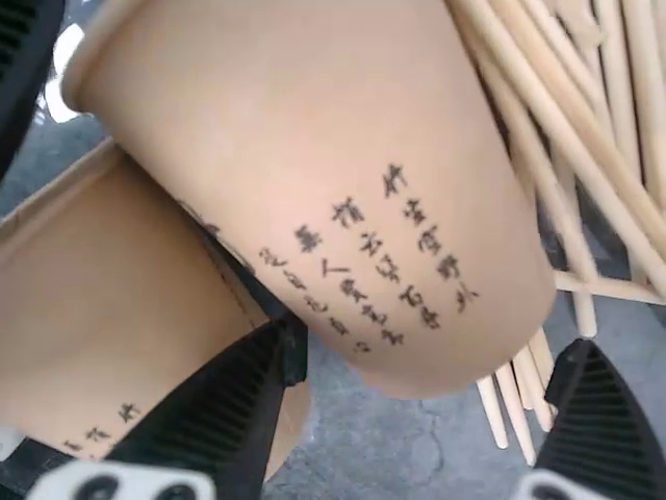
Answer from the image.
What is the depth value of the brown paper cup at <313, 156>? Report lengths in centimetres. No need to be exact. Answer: 8 cm
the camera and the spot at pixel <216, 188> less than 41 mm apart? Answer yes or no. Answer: no
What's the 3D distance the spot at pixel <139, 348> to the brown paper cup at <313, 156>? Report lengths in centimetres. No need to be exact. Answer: 6 cm
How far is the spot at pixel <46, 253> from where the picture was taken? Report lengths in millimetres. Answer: 87 mm
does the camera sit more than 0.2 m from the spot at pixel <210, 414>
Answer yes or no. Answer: no
